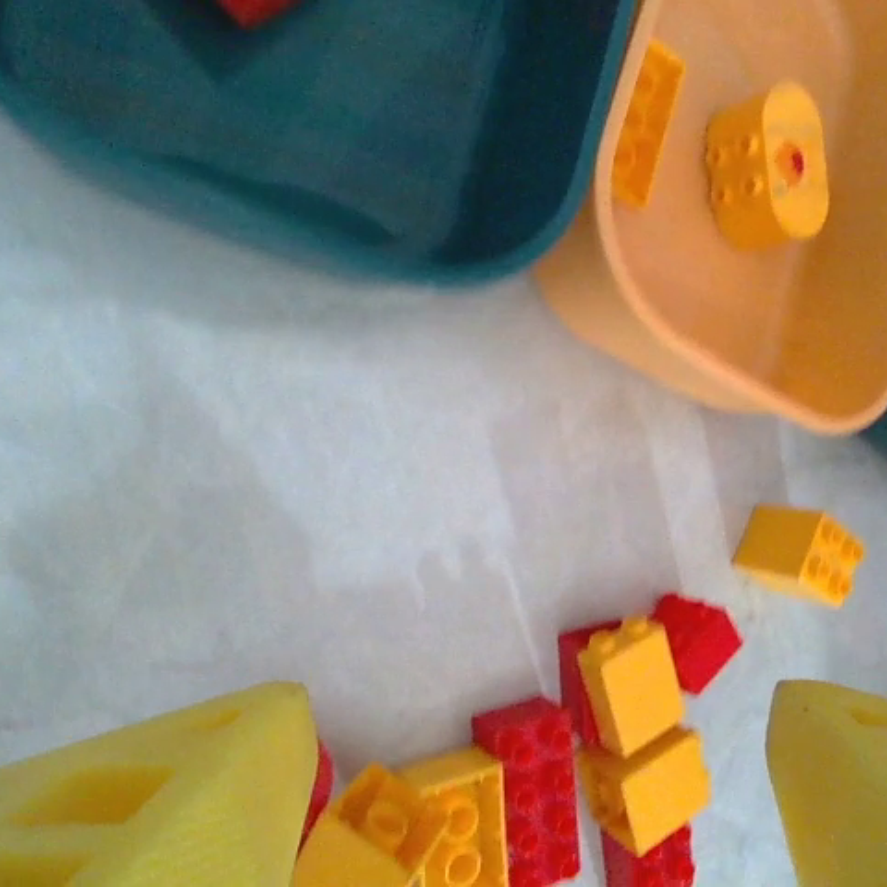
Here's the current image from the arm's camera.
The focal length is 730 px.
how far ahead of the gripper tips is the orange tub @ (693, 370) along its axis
0.168 meters
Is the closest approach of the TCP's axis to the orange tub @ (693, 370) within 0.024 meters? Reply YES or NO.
NO
